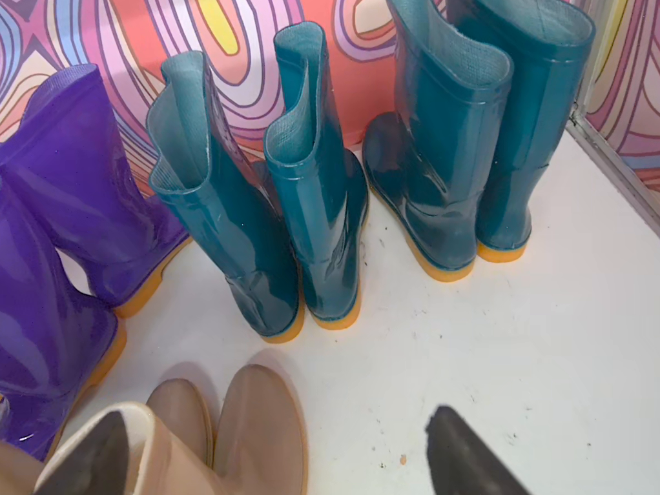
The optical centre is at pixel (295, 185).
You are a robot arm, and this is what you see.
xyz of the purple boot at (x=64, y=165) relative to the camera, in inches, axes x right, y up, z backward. (-8.3, 0.7, -16.6)
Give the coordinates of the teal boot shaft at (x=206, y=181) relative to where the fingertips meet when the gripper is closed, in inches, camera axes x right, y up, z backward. (-2.0, 2.1, -7.5)
